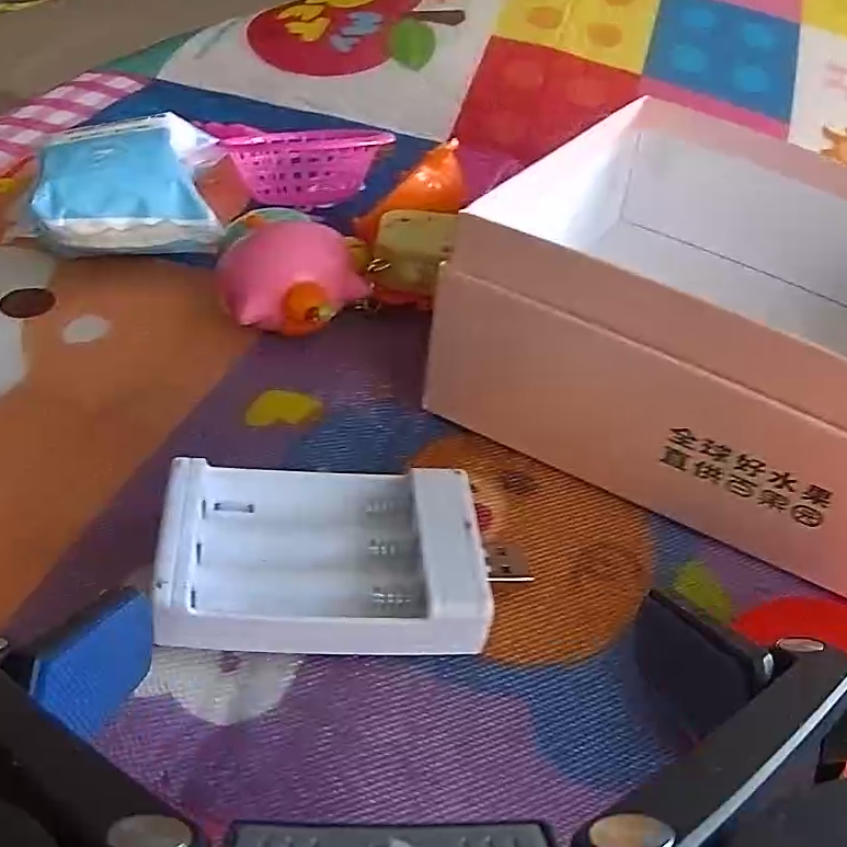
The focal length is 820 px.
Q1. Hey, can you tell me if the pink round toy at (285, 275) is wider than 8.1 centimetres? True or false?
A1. false

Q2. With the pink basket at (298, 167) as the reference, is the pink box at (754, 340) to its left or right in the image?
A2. right

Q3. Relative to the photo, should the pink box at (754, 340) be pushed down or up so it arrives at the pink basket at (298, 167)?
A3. up

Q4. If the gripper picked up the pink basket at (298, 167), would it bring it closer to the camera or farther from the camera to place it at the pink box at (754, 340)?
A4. closer

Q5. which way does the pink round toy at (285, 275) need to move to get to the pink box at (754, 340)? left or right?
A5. right

